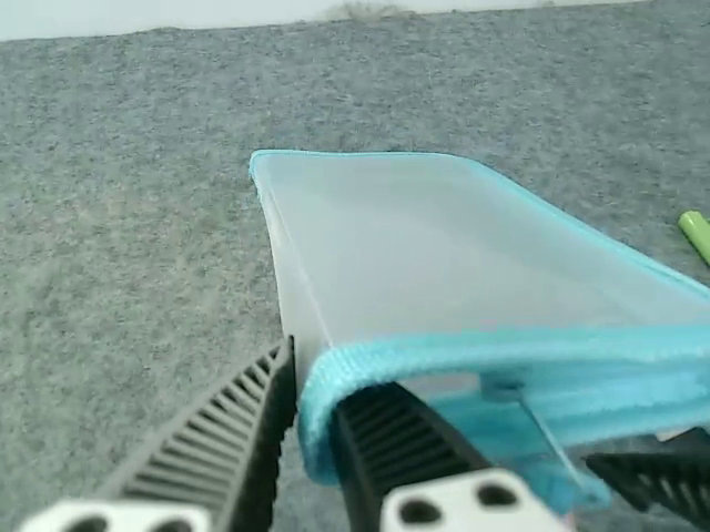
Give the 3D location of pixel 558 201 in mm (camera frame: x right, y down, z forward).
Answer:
(104, -34, 255)

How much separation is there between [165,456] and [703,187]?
0.28 meters

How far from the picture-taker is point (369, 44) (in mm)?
328

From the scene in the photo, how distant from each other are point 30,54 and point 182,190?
0.18 meters

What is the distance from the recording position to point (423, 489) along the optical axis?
74 millimetres

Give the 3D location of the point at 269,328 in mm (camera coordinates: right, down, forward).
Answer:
(-39, 28, 231)

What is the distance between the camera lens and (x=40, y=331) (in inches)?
9.23

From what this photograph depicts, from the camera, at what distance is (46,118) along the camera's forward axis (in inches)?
12.02

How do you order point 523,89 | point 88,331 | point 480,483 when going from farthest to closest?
point 523,89
point 88,331
point 480,483

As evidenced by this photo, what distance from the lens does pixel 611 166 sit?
265mm

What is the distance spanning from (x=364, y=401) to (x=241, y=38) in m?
0.31

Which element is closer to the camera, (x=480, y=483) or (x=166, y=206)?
(x=480, y=483)

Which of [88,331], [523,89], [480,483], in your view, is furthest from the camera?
[523,89]

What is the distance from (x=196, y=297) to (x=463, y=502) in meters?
0.19

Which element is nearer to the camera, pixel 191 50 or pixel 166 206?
pixel 166 206

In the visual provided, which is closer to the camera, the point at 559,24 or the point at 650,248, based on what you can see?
the point at 650,248

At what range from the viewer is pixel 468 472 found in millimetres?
79

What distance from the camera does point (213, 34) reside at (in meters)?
0.34

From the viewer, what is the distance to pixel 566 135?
0.28m

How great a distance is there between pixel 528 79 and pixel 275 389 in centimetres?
26.8

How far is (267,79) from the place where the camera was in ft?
1.03

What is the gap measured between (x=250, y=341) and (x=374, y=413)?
140 mm

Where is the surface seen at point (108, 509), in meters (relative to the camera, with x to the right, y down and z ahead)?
(-0.035, 0.034, 0.071)
